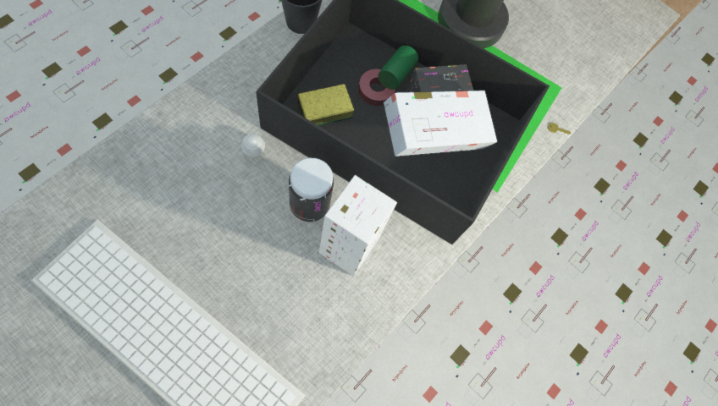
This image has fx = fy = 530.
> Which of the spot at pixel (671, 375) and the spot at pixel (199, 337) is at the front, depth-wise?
The nearer one is the spot at pixel (199, 337).
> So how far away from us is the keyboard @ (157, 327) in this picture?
79.7 cm or so.
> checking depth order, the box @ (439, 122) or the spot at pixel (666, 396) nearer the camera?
It looks like the box @ (439, 122) is nearer.
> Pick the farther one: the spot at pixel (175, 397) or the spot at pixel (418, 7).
I think the spot at pixel (418, 7).
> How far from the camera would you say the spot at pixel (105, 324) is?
Somewhere near 78.8 cm.
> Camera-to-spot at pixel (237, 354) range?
That's 79.3 cm.
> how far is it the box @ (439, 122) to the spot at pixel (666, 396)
About 156.3 cm, straight-line.
